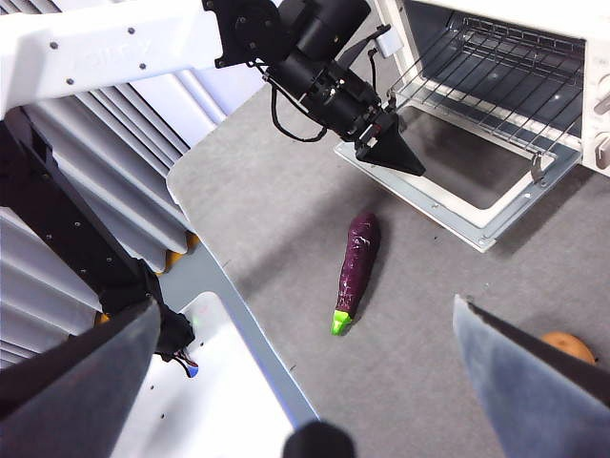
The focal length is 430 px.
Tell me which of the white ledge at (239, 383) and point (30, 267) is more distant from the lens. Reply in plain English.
Of the white ledge at (239, 383) and point (30, 267), the camera is farther from point (30, 267).
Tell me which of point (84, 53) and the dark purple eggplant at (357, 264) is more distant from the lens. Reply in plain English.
Of point (84, 53) and the dark purple eggplant at (357, 264), the camera is farther from the dark purple eggplant at (357, 264).
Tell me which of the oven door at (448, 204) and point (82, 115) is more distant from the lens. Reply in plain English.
Of the oven door at (448, 204) and point (82, 115), the camera is farther from point (82, 115).
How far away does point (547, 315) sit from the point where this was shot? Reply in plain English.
The camera is separated from point (547, 315) by 17.9 in.
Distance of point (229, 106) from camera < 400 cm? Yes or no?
Yes.
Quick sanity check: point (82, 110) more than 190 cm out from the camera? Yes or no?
No.
